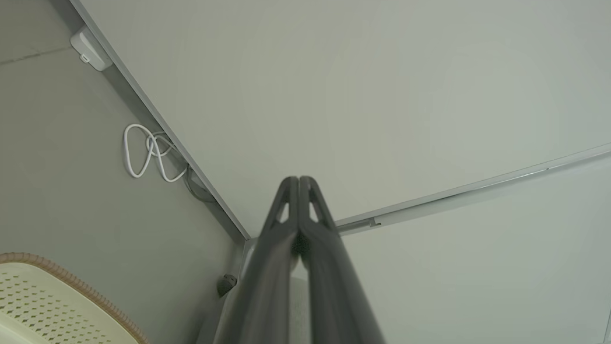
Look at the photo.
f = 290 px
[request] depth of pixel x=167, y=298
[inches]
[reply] 26.8 inches
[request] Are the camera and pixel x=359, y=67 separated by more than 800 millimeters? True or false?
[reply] false
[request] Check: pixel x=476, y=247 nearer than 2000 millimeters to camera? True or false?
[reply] true
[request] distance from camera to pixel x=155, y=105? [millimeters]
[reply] 726 millimeters
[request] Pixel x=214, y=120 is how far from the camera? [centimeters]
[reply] 74.4 centimeters
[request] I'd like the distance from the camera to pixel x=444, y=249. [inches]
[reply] 38.0 inches
